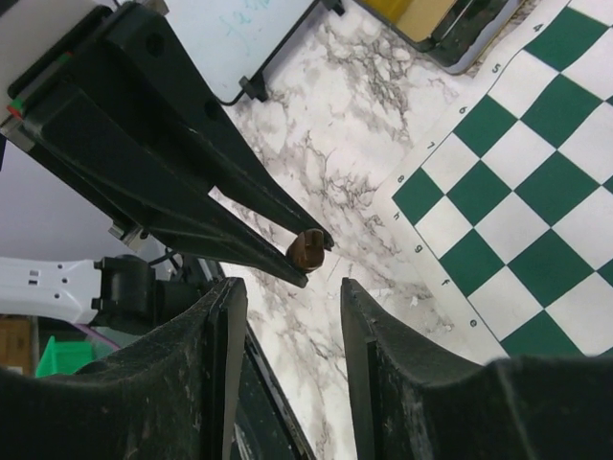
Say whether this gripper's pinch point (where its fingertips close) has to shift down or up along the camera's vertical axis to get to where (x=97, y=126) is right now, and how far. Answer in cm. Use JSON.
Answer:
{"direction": "up", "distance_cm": 5.6}

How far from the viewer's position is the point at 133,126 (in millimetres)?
171

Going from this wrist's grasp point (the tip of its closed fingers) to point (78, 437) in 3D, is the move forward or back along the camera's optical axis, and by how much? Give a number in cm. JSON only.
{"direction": "back", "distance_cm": 10.1}

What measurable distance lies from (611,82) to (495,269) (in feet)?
0.447

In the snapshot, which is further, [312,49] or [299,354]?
[312,49]

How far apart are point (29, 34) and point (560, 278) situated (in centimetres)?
29.5

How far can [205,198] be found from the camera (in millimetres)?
173

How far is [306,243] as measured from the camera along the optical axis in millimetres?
172

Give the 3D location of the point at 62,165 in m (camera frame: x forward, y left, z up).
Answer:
(0.163, 0.096, 0.026)

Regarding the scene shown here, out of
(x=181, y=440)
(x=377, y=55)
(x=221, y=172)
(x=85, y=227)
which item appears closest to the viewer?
(x=181, y=440)

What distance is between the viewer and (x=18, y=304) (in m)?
0.424

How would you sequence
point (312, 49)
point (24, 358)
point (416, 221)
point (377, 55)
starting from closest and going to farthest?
point (416, 221), point (377, 55), point (312, 49), point (24, 358)

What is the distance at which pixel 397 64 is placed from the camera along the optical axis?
395 mm

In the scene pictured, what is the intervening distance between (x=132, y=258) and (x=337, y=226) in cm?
26.8

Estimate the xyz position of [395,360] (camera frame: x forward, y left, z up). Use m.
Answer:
(0.074, -0.016, -0.023)

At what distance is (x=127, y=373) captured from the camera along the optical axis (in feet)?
0.216

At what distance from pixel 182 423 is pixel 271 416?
0.397 meters

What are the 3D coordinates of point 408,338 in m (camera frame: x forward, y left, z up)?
(0.088, -0.022, -0.023)

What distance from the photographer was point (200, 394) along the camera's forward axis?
86 millimetres

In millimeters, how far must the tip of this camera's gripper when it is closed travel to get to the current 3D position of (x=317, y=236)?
32

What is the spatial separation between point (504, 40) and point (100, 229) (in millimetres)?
725

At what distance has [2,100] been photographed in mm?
144

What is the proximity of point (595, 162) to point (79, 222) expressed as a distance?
77.3cm

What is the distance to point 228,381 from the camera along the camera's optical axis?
0.112 metres

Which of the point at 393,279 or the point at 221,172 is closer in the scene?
the point at 221,172

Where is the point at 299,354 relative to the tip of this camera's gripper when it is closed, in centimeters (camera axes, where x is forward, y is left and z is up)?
(27.4, 0.2, -10.7)

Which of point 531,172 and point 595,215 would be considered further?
point 531,172
